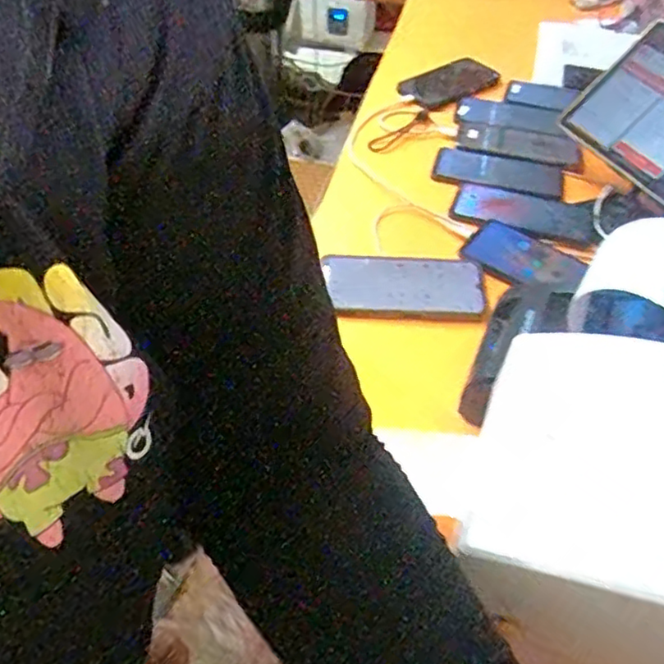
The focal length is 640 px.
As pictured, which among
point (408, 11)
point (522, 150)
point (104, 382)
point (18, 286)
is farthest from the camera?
point (408, 11)

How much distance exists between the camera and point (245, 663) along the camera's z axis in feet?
1.124

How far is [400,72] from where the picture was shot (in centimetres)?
124.3

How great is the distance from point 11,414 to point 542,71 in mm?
1049

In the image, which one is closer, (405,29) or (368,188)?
(368,188)

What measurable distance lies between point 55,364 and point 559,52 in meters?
1.029

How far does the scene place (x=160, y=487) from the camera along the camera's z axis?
0.318 metres

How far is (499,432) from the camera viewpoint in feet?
1.466

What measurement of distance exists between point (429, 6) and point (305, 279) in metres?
1.126

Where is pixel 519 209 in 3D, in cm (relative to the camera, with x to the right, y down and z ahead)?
(22.1, -14.5, 73.7)

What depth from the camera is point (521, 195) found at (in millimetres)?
759

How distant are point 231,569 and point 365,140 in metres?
0.634

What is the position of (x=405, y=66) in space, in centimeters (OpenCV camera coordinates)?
(14.4, -52.2, 123.6)

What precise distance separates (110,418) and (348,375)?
0.131 m

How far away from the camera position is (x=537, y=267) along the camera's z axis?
25.98 inches

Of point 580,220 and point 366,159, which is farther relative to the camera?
point 366,159

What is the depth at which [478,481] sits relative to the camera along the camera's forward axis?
0.453 metres

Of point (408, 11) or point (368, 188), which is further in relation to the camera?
point (408, 11)

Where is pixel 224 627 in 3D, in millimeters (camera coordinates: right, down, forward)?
(-56, 155, 347)

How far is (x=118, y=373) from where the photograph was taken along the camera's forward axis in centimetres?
20.3

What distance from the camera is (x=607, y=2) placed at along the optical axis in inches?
46.56

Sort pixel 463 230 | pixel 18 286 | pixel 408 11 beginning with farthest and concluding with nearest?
pixel 408 11 → pixel 463 230 → pixel 18 286

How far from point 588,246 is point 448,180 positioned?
18.8cm
